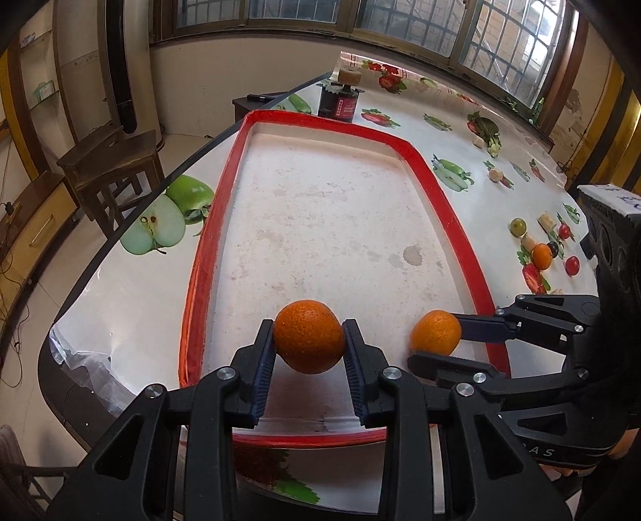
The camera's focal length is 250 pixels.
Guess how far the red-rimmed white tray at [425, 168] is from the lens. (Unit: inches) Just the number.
9.8

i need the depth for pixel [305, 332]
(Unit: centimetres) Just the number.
9.9

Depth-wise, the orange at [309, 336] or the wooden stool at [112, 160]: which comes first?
orange

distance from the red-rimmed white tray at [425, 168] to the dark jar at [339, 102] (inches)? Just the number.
6.6

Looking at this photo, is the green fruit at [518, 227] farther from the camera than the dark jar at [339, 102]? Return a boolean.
false

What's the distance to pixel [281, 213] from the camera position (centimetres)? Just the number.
19.8

